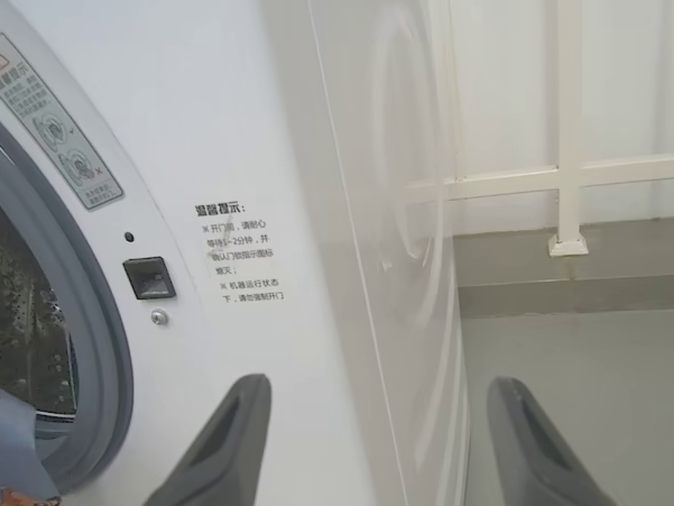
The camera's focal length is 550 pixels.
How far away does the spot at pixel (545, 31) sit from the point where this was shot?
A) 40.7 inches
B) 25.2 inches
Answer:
A
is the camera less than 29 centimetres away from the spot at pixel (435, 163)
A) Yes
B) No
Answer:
B
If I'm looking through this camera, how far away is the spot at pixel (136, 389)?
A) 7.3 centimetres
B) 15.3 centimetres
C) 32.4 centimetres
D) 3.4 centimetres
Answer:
C
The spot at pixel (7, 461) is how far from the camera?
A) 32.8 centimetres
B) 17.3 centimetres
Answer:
A
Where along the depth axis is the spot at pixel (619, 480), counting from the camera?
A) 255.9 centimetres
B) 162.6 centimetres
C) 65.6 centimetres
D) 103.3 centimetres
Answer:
C
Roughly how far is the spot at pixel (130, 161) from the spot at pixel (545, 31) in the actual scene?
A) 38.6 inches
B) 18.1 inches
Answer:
A
